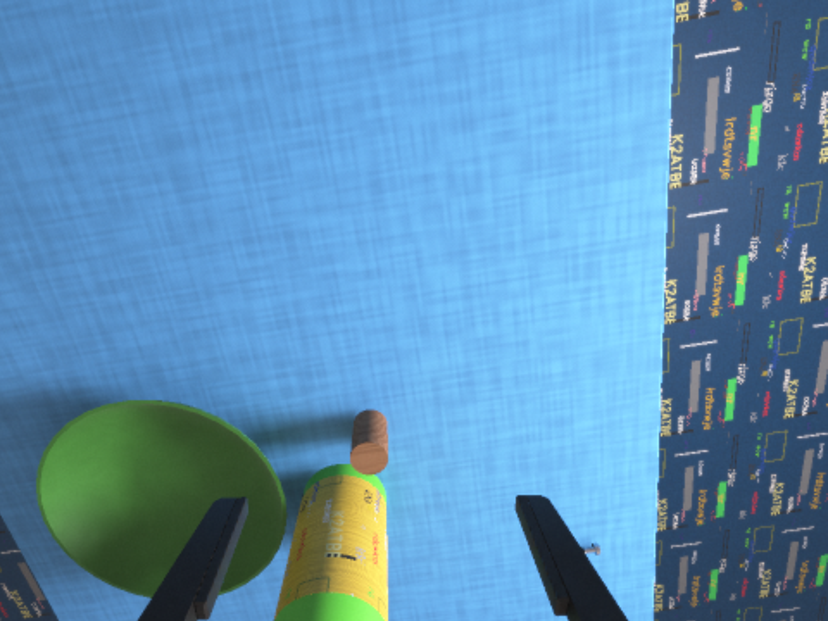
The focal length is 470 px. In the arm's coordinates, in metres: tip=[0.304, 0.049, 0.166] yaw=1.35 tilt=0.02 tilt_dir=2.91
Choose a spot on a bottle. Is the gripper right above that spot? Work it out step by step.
Bottle: at (335, 573)
Where the gripper would land: (381, 277)
Offset right in the image ≈ -0.027 m
Offset up in the image ≈ -0.155 m
Image right, in the arm's axes = (cos(yaw), sin(yaw)) = (cos(1.35), sin(1.35)) = (0.219, 0.976)
Image up, in the arm's axes = (-sin(yaw), cos(yaw)) = (-0.976, 0.219)
Move = offset right × image right + offset up × image up = -0.027 × (0.219, 0.976) + (-0.155) × (-0.976, 0.219) = (0.145, -0.060) m
Goal = tip + move = (0.304, 0.049) + (0.145, -0.060) = (0.449, -0.011) m
Length of the move = √(0.145² + (-0.060)²) = 0.157 m
Lined up (within 0.02 m)? 0.157 ≥ 0.02, so no
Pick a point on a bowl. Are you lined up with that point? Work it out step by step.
Bowl: at (154, 492)
Where the gripper would land: (381, 277)
Offset right in the image ≈ -0.185 m
Offset up in the image ≈ -0.179 m
Image right, in the arm's axes = (cos(yaw), sin(yaw)) = (cos(1.35), sin(1.35)) = (0.219, 0.976)
Image up, in the arm's axes = (-sin(yaw), cos(yaw)) = (-0.976, 0.219)
Move = offset right × image right + offset up × image up = -0.185 × (0.219, 0.976) + (-0.179) × (-0.976, 0.219) = (0.134, -0.220) m
Goal = tip + move = (0.304, 0.049) + (0.134, -0.220) = (0.438, -0.171) m
Length of the move = √(0.134² + (-0.220)²) = 0.258 m
Lined up (within 0.02 m)? 0.258 ≥ 0.02, so no
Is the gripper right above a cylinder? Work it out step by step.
Cylinder: at (370, 442)
Where the gripper would land: (381, 277)
Offset right in the image ≈ -0.007 m
Offset up in the image ≈ -0.105 m
Image right, in the arm's axes = (cos(yaw), sin(yaw)) = (cos(1.35), sin(1.35)) = (0.219, 0.976)
Image up, in the arm's axes = (-sin(yaw), cos(yaw)) = (-0.976, 0.219)
Move = offset right × image right + offset up × image up = -0.007 × (0.219, 0.976) + (-0.105) × (-0.976, 0.219) = (0.101, -0.030) m
Goal = tip + move = (0.304, 0.049) + (0.101, -0.030) = (0.405, 0.019) m
Length of the move = √(0.101² + (-0.030)²) = 0.105 m
Lined up (within 0.02 m)? 0.105 ≥ 0.02, so no
